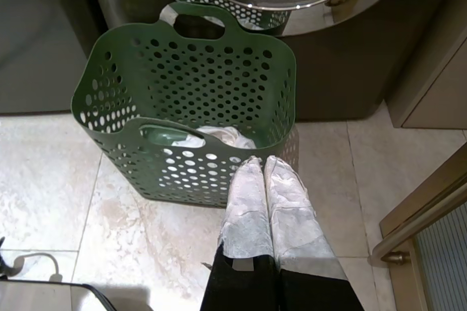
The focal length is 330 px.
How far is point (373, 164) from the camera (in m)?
0.84
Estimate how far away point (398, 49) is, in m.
0.69
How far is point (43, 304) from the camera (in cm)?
44.2
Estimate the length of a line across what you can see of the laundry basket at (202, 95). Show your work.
Real size: about 39.0 cm
Edge pixels: (108, 156), (283, 43)
Size in the image = sqrt((283 - 108)^2 + (156 - 43)^2) = 208 px
